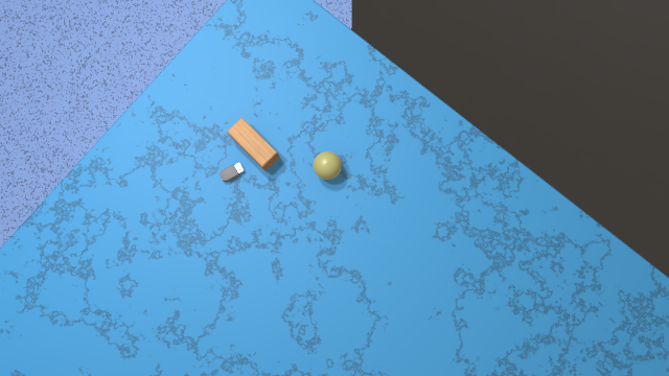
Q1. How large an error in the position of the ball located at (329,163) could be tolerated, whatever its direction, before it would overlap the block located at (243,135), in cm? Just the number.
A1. 5

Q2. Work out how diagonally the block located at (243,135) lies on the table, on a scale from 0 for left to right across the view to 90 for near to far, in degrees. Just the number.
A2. 45

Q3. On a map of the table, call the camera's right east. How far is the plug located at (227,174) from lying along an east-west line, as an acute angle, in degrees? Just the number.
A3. 29

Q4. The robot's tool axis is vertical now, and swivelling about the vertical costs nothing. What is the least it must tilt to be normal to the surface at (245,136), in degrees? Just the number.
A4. 0

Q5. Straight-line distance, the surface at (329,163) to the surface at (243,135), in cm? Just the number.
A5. 13

